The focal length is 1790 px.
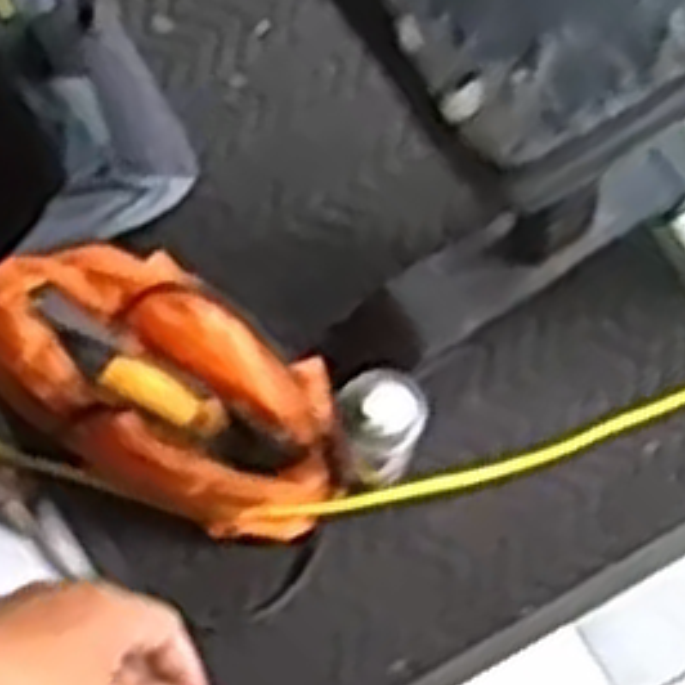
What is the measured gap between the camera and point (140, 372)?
1.462 m

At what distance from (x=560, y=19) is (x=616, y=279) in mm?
472

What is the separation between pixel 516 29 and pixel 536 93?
0.042 meters

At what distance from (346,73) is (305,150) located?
0.075m

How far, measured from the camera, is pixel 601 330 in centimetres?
155.1

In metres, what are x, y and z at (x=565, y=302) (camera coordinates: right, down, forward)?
(0.190, -0.033, 1.559)

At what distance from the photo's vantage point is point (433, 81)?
1130 mm

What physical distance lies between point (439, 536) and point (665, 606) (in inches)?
7.87

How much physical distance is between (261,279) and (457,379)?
202 mm

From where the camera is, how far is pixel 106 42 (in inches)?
57.66

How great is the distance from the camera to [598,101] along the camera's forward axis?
1127 mm

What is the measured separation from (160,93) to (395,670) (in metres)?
0.534

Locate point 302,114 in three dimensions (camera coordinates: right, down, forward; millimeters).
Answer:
(-35, -197, 1575)

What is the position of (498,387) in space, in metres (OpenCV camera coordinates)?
(0.132, 0.039, 1.537)

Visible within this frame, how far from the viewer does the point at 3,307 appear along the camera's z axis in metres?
1.411

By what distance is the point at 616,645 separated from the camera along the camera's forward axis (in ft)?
4.918

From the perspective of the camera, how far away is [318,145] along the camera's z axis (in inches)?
62.23

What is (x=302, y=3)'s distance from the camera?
158.2cm
